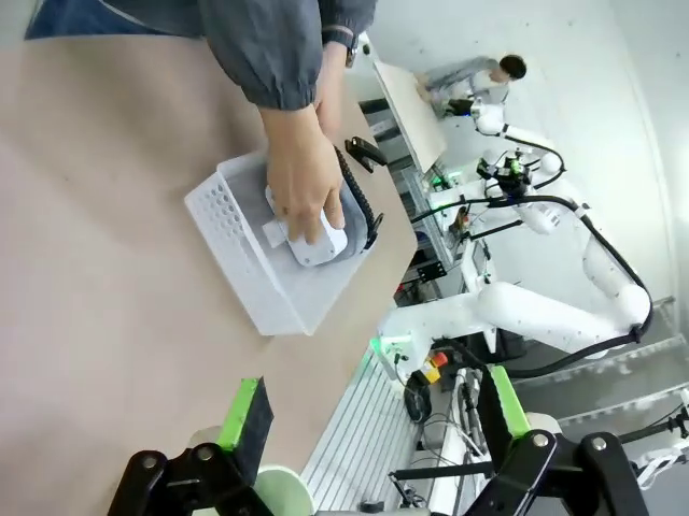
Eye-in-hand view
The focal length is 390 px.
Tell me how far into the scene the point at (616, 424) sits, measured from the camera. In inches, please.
roughly 100.6 inches
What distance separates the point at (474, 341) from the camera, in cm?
roughly 265.6 centimeters
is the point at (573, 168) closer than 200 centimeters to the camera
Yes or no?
no
